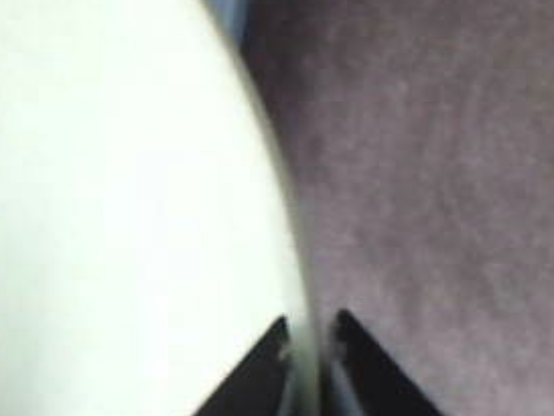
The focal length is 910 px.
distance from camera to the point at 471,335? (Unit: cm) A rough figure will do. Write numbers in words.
Twenty-five centimetres.
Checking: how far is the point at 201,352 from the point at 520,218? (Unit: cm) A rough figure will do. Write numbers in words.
Twelve centimetres.
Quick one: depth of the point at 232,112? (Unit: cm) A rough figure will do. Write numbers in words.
Twelve centimetres.
